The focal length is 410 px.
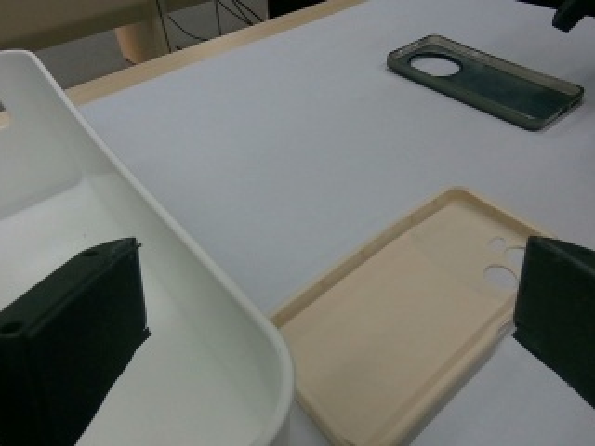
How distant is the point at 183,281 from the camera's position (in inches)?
6.90

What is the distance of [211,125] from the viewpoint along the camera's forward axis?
35.3 centimetres

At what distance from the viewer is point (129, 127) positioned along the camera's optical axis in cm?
35.6

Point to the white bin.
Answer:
(183, 270)

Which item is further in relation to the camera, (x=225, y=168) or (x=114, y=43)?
(x=114, y=43)

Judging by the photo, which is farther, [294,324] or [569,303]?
[294,324]

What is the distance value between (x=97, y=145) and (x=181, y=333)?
0.102 m

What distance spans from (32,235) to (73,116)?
118mm

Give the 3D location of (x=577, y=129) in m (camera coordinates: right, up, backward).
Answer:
(0.230, 0.077, -0.330)

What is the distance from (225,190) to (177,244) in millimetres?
157

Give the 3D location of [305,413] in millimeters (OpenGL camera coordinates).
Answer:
(4, -85, -180)

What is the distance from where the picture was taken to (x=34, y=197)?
0.947 ft

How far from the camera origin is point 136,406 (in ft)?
0.608

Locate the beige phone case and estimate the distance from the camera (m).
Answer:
(406, 314), 0.213 m

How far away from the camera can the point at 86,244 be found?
258 mm

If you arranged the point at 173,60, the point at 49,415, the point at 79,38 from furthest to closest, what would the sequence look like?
the point at 79,38, the point at 173,60, the point at 49,415

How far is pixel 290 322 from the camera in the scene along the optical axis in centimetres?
21.2

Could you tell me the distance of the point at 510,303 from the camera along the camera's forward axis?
0.701 ft

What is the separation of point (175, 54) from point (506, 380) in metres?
0.508
